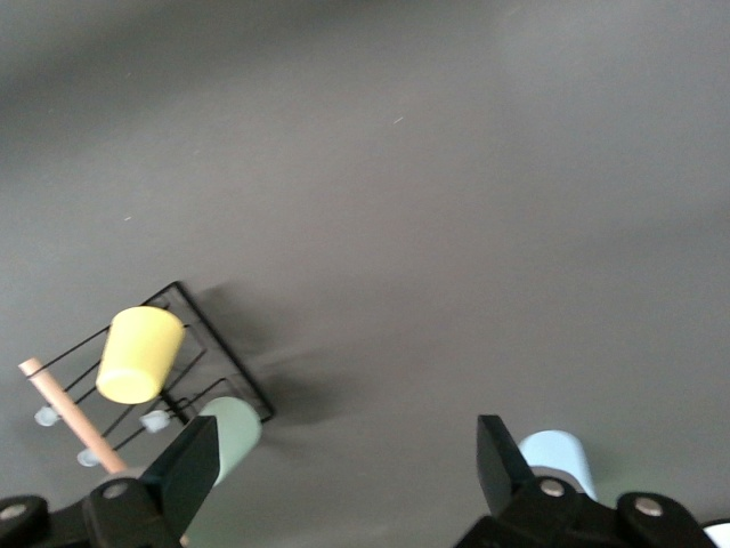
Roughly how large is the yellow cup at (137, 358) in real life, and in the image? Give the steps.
Actual span: about 10.3 cm
Endpoints: (123, 403), (155, 307)
Span in the image = sqrt((155 - 123)^2 + (403 - 307)^2) = 101 px
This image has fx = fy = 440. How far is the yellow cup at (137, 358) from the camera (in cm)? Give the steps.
Depth = focal length * actual span / span in the image = 440 * 10.3 / 101 = 44.9 cm
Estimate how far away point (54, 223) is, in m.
0.561
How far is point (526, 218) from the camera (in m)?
0.486
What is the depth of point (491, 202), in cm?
48.5
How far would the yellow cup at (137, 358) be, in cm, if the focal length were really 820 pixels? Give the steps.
Depth = focal length * actual span / span in the image = 820 * 10.3 / 101 = 83.6 cm
